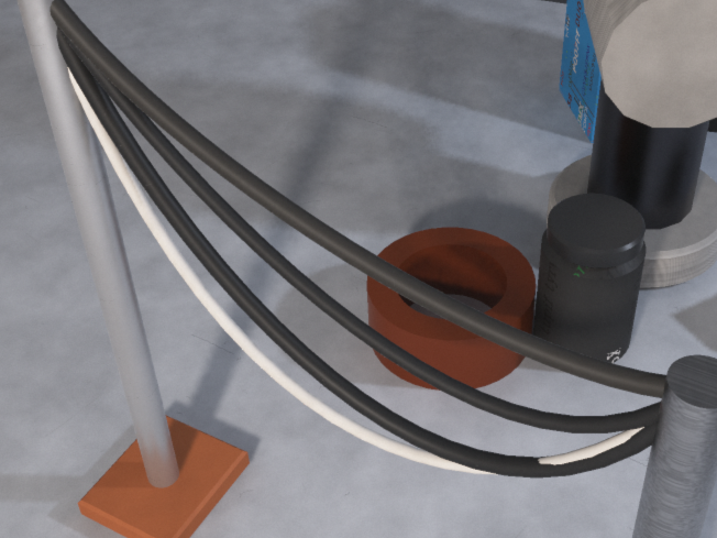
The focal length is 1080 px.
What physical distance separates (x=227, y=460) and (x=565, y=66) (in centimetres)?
49.8

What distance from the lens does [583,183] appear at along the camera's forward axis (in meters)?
0.829

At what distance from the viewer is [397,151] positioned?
93.1cm

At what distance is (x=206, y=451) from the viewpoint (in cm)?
67.3

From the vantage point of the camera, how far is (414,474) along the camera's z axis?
2.202ft

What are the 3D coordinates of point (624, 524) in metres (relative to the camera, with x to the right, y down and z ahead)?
(0.157, 0.151, 0.637)

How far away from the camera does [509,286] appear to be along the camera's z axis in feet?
2.380

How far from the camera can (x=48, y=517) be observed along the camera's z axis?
0.658 meters

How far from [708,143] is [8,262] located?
0.587 meters

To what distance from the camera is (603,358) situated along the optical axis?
2.356 feet

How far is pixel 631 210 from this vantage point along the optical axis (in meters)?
0.687

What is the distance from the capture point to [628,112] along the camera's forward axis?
69.9 centimetres

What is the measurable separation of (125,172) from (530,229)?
428mm

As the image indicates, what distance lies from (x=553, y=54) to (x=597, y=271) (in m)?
0.427

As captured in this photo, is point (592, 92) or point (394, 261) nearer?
point (394, 261)

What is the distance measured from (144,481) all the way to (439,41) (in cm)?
58.3

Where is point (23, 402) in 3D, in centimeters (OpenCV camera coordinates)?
(-22.7, 9.0, 73.0)

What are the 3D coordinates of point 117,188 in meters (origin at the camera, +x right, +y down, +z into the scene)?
(-0.203, -0.068, 0.907)

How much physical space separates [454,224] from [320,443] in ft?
0.785
